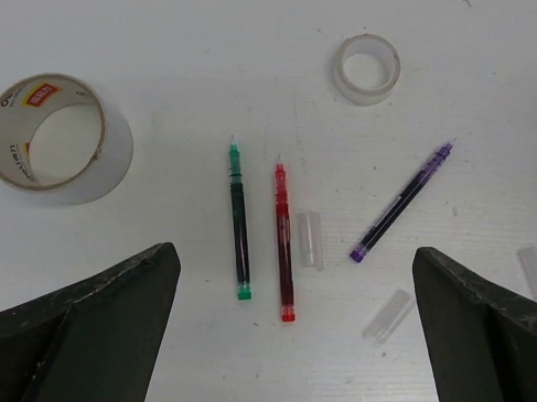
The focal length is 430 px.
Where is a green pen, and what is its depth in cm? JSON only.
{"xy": [235, 169], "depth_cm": 32.3}
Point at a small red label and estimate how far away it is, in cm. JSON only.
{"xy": [44, 91], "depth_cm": 30.7}
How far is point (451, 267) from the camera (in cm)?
12.0
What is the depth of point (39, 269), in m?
0.316
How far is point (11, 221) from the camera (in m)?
0.321
